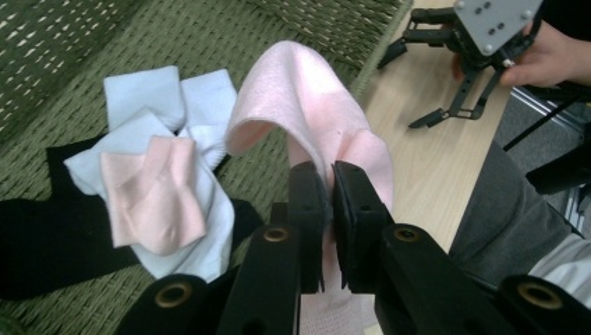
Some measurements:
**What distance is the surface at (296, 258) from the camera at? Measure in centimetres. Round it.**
6

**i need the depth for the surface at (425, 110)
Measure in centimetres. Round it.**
36

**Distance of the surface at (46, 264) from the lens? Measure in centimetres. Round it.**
24

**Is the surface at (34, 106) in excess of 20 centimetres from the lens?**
Yes.

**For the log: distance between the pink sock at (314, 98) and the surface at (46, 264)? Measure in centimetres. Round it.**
26

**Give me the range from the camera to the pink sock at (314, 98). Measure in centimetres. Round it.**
14

